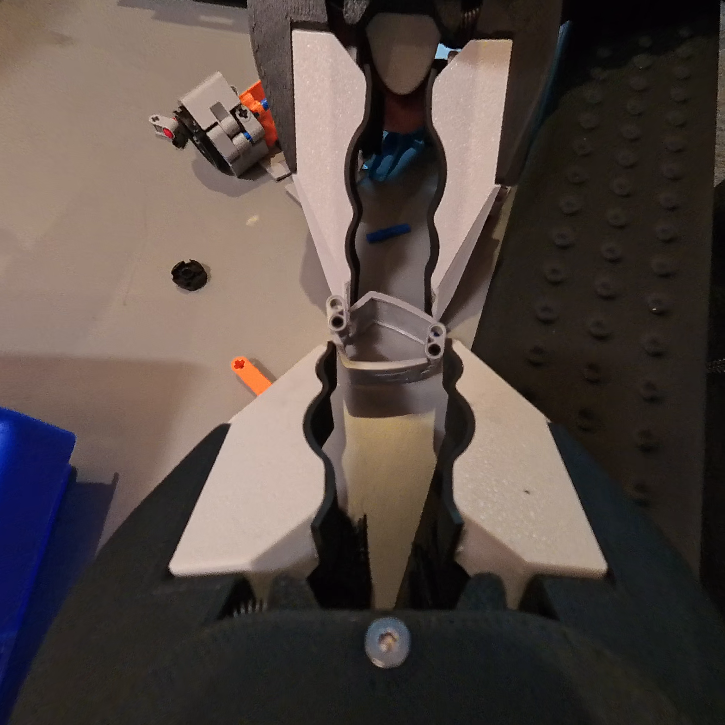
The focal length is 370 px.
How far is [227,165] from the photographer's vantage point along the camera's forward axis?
9.07 inches

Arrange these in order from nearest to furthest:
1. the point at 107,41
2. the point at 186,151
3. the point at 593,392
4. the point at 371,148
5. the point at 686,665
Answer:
1. the point at 686,665
2. the point at 593,392
3. the point at 371,148
4. the point at 186,151
5. the point at 107,41

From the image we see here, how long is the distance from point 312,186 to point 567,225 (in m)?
0.12

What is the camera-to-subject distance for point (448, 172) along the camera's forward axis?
0.14m

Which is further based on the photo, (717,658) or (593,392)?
(593,392)

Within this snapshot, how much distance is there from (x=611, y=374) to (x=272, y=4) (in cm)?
17.8

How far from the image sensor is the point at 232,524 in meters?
0.07

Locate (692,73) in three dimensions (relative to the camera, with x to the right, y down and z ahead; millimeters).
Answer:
(200, -174, 220)

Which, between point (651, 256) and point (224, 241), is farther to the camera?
point (224, 241)

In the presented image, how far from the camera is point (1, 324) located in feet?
0.65

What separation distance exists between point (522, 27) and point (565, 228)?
0.09m

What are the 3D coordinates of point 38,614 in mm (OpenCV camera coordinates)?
(-120, 95, 144)

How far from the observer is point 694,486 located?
0.421ft

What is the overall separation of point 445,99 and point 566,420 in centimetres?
12.4

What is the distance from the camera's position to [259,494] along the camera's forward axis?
7.5cm

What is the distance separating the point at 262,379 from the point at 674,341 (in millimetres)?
181

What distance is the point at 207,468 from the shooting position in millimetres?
81

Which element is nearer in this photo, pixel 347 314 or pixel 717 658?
pixel 717 658

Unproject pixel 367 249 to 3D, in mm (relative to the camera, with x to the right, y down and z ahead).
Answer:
(4, -60, 205)

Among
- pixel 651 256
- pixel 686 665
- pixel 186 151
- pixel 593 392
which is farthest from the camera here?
pixel 186 151

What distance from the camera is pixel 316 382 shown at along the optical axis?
0.11 meters

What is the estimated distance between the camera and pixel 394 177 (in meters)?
0.23

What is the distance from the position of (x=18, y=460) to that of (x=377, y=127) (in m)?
0.19
